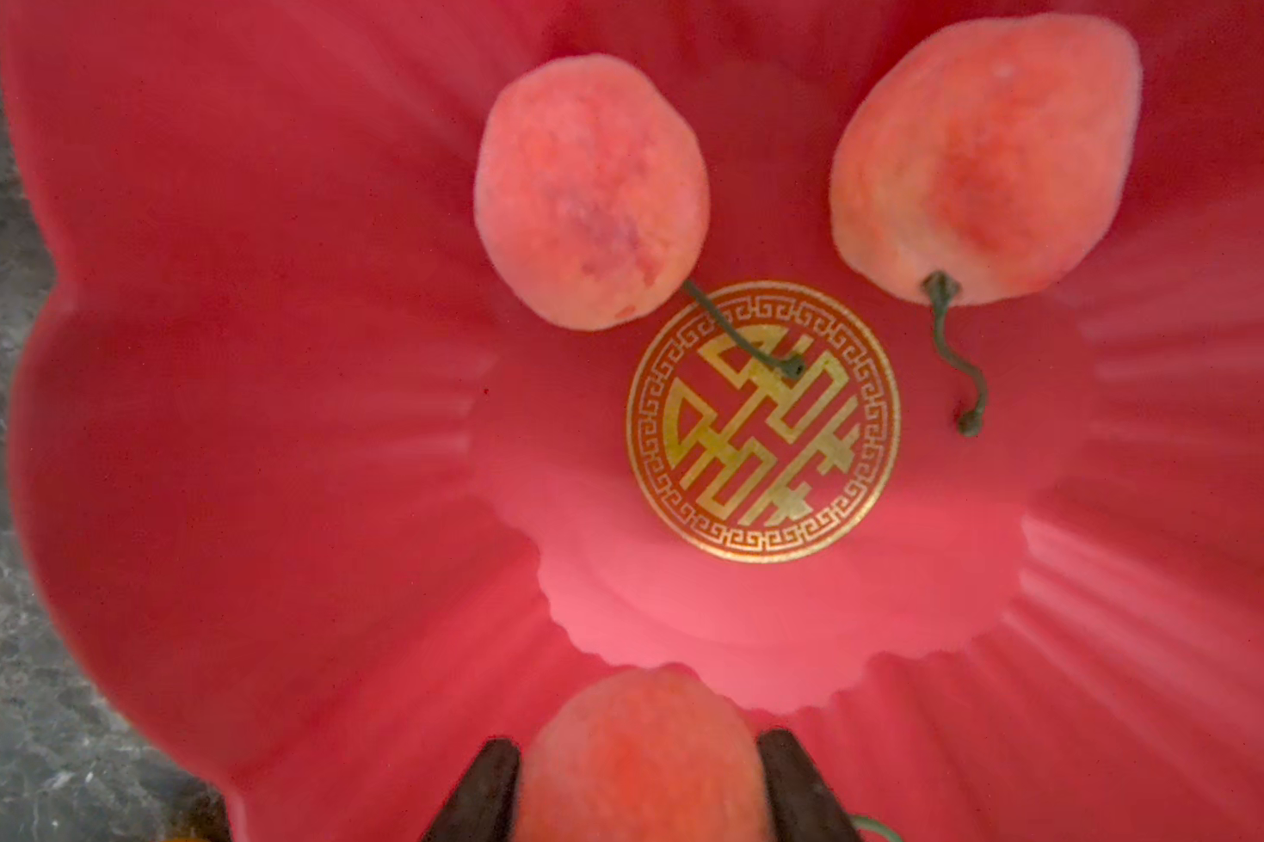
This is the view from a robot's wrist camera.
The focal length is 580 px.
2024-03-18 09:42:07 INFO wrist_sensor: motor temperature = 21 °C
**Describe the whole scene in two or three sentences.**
A red dish with a wavy edge and a gold round emblem at its center sits on a grey mottled surface. Two pinkish-orange fruits with green stems lie in it near the top of the view. At the bottom, a third similar fruit is between the two dark fingers of a gripper.

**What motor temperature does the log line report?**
21 °C

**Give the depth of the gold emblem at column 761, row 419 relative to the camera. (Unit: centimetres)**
It's roughly 12.9 cm from the lens.

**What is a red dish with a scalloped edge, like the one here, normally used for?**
Holding or serving food

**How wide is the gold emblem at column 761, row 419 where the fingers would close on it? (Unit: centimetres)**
Probably around 6.1 cm.

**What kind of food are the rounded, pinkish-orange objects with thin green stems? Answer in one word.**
Fruit

